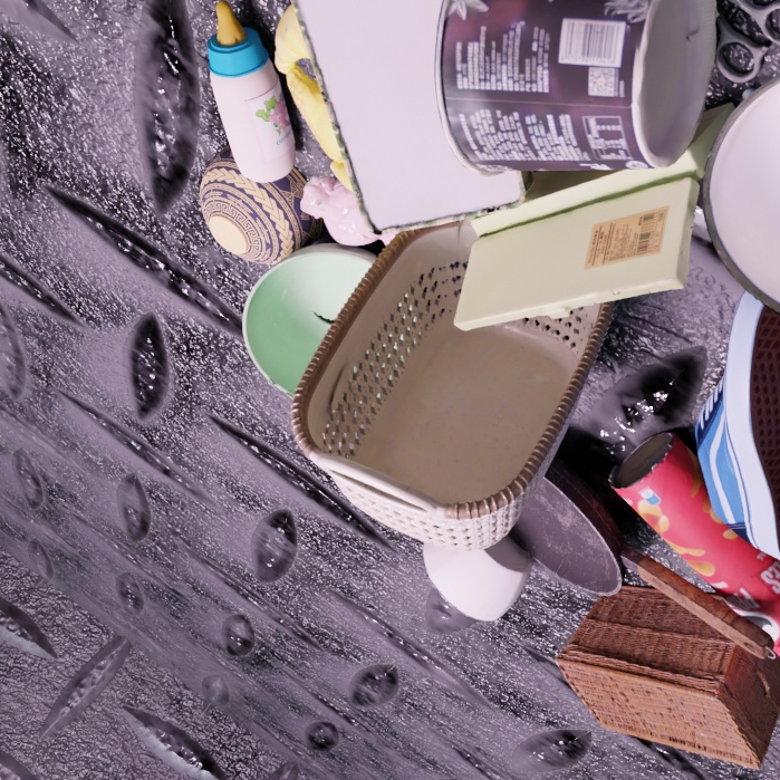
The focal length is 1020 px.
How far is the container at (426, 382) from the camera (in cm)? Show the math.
Edge pixels: (469, 228), (332, 479)
True span ≈ 21.0 cm
Span in pixels = √((469 - 332)² + (479 - 228)²) = 286 px
Distance = focal length · true span / span in pixels = 1020 · 21.0 / 286 = 74.9 cm
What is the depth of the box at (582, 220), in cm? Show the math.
Edge pixels: (455, 324), (732, 107)
True span ≈ 22.1 cm
Span in pixels = √((732 - 455)² + (324 - 107)²) = 352 px
Distance = focal length · true span / span in pixels = 1020 · 22.1 / 352 = 64.0 cm
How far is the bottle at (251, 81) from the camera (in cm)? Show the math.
Edge pixels: (221, 0), (275, 181)
True span ≈ 14.6 cm
Span in pixels = √((275 - 221)² + (181 - 0)²) = 189 px
Distance = focal length · true span / span in pixels = 1020 · 14.6 / 189 = 78.8 cm
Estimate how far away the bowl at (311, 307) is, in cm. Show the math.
Edge pixels: (354, 247), (270, 383)
True span ≈ 14.0 cm
Span in pixels = √((354 - 270)² + (383 - 247)²) = 160 px
Distance = focal length · true span / span in pixels = 1020 · 14.0 / 160 = 89.2 cm
